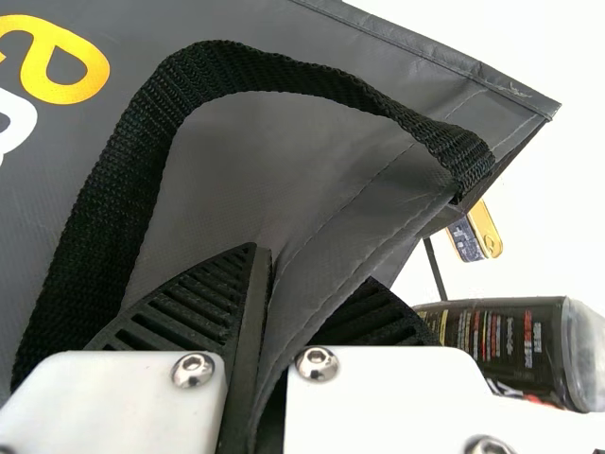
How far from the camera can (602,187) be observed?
1.936 feet

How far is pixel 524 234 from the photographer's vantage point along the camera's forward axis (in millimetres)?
547

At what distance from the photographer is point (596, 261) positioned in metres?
0.593

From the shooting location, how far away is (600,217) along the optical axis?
23.02 inches
